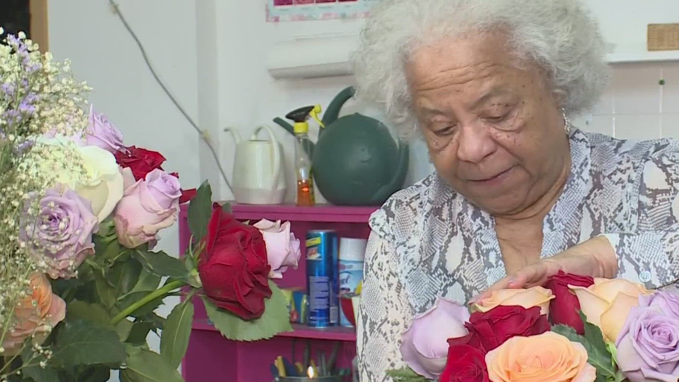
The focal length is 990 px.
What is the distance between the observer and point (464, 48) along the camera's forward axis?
4.06ft

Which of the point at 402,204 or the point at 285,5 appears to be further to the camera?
the point at 285,5

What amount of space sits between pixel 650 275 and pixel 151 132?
2285 mm

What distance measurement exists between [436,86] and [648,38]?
157 cm

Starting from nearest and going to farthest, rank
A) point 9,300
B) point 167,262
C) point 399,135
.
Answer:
point 9,300 < point 167,262 < point 399,135

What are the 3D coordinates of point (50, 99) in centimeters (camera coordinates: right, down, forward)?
(-20, -6, 69)

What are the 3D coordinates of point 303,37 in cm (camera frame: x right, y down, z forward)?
(-11, -48, 309)

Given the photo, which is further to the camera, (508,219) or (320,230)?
(320,230)

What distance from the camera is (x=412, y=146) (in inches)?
116

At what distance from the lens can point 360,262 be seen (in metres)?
2.77

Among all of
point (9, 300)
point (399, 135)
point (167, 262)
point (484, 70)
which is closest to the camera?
point (9, 300)

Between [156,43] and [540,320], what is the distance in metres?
2.54

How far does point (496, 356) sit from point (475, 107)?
0.55 metres

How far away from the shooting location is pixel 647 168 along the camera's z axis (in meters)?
1.29

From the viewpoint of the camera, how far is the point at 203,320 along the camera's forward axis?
293cm

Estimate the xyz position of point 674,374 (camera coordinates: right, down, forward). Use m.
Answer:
(0.25, 0.14, 0.73)

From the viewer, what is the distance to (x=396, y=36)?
1.29 m

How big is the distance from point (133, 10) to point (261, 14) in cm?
40

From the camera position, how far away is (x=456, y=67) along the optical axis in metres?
1.24

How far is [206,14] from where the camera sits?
3.21m

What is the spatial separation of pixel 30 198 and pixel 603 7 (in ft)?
7.99

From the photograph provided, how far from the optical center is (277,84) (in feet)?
10.5
